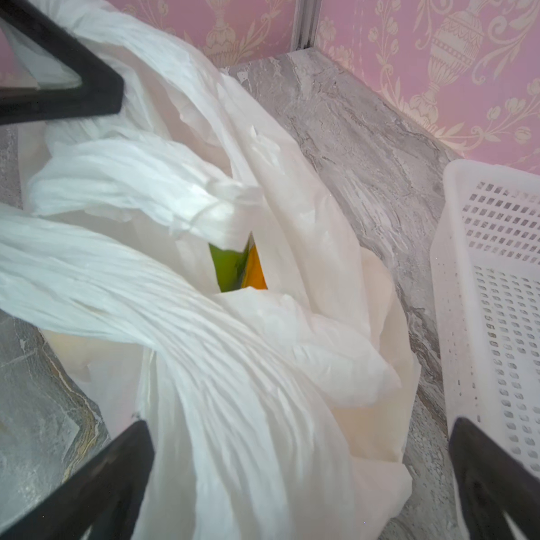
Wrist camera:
Relative to my gripper, is the handles at column 88, row 276 on the left or the right?
=> left
How much further along its pointing direction must the tool tip go to reach the level of the handles at column 88, row 276?
=> 0.046 meters
